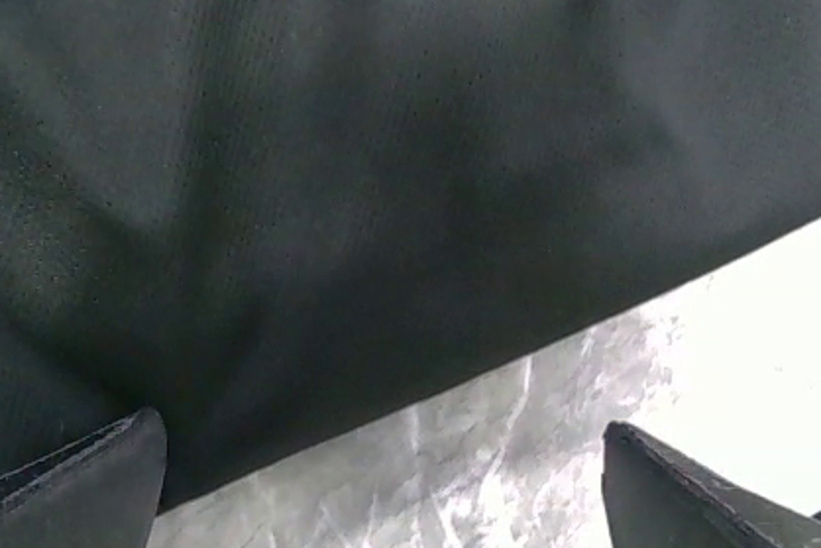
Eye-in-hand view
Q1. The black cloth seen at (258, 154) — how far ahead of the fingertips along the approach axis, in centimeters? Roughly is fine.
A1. 3 cm

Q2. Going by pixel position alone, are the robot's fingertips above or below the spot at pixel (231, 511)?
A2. above

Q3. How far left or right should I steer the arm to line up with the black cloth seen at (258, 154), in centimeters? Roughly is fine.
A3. left by 2 cm

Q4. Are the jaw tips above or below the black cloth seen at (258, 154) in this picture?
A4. below

